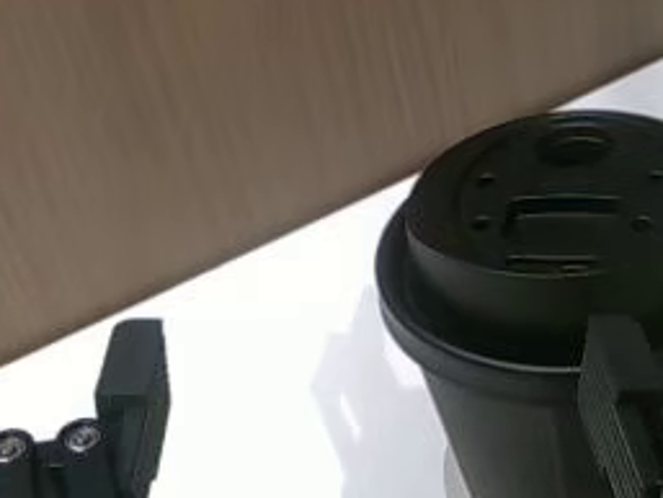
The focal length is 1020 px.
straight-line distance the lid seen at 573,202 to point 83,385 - 220 millimetres
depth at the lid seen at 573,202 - 209 millimetres
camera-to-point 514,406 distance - 196 millimetres
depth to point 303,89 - 379 millimetres
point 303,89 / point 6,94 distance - 107 millimetres
